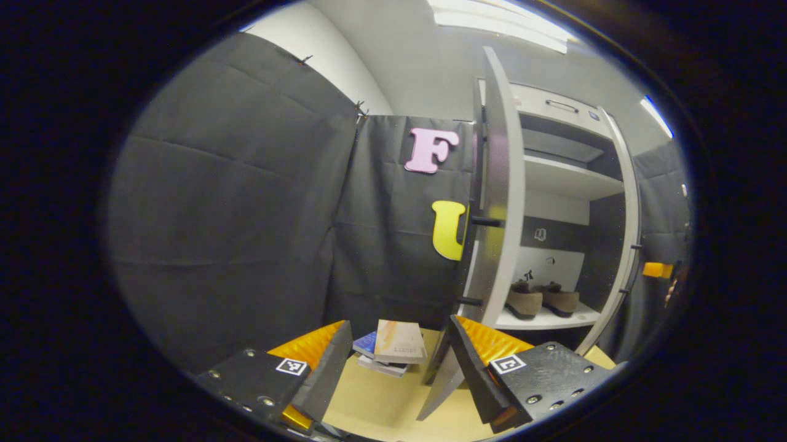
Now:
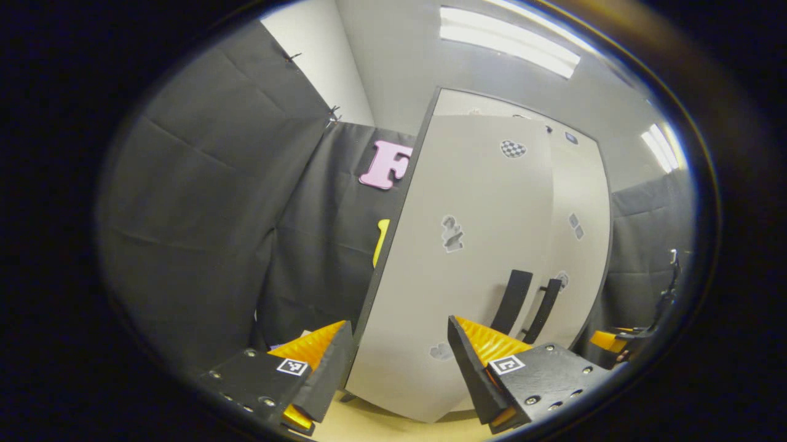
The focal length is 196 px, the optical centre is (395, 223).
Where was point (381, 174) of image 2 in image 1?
[424, 159]
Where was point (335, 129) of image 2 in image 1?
[367, 123]
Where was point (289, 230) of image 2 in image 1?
[347, 225]
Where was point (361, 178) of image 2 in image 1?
[407, 165]
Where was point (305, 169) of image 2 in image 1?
[349, 165]
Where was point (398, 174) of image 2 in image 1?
[441, 157]
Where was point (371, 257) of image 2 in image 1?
[431, 238]
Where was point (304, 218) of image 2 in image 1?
[359, 211]
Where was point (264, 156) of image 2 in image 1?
[307, 158]
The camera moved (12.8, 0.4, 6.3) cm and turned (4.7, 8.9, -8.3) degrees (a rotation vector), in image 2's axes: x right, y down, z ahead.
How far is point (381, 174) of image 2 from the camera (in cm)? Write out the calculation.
Match in image 1: (424, 159)
Lens distortion: too large to triangulate
Depth ≈ 104.8 cm
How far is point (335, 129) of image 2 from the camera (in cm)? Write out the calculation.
Match in image 1: (367, 123)
Lens distortion: too large to triangulate
Depth ≈ 112.1 cm
